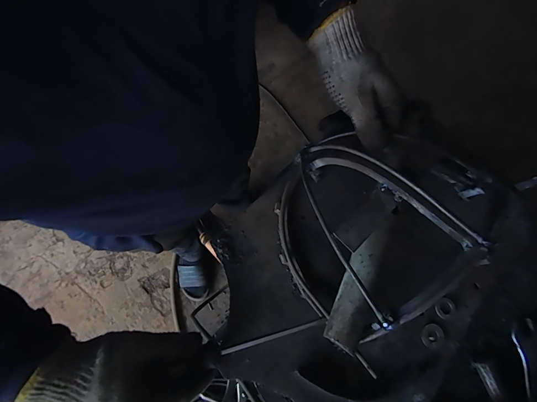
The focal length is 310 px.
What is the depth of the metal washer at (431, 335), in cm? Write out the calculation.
Edges: (432, 323), (432, 348)
Real size ≈ 3.0 cm
Apparent size = 348 - 323 = 25 px
Distance = focal length × real size / apparent size = 310 × 3.0 / 25 = 37.2 cm
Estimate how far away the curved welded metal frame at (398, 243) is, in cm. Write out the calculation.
Edges: (294, 280), (480, 175)
Real size ≈ 22.1 cm
Apparent size = √((480 - 294)² + (280 - 175)²) = 214 px
Distance = focal length × real size / apparent size = 310 × 22.1 / 214 = 32.0 cm
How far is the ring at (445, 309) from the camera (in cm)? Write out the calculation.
Edges: (452, 301), (438, 316)
Real size ≈ 2.5 cm
Apparent size = √((452 - 438)² + (316 - 301)²) = 21 px
Distance = focal length × real size / apparent size = 310 × 2.5 / 21 = 36.9 cm
